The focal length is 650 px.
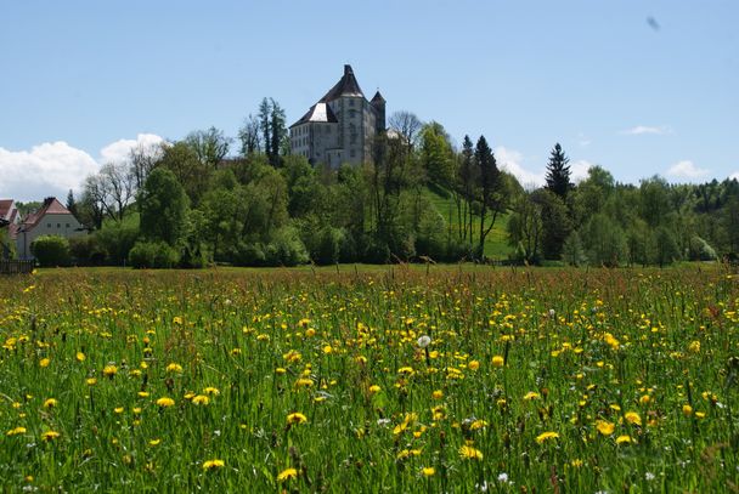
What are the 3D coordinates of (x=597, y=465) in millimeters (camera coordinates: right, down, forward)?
(1105, 1060, 3133)

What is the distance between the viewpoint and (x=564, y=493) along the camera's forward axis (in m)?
3.05

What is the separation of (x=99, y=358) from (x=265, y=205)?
64.7 meters

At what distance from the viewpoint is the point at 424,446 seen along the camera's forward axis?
3.63 meters

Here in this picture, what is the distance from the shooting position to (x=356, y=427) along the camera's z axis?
408 cm

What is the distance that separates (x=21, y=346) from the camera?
668 centimetres

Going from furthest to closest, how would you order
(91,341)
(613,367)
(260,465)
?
(91,341)
(613,367)
(260,465)

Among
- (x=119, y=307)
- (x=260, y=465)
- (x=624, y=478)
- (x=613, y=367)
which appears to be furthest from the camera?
(x=119, y=307)

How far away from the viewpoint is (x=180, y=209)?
59.2m

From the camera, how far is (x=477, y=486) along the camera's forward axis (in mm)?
3064

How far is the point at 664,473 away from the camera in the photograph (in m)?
2.90

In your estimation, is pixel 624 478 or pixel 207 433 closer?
pixel 624 478

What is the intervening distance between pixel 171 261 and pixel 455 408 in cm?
5318

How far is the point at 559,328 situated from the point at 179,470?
478cm

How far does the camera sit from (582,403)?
11.7 ft

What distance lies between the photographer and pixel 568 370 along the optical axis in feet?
19.1

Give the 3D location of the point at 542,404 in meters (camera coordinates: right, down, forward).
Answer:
(1.12, 1.02, 4.18)

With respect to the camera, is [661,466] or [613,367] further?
[613,367]

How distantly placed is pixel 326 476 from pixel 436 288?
648 centimetres

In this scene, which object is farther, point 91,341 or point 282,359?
point 91,341

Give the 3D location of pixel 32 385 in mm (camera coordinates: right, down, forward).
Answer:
(-2893, 1188, 5543)

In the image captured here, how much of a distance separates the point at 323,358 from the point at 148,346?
6.84 feet

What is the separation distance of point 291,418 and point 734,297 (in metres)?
7.39
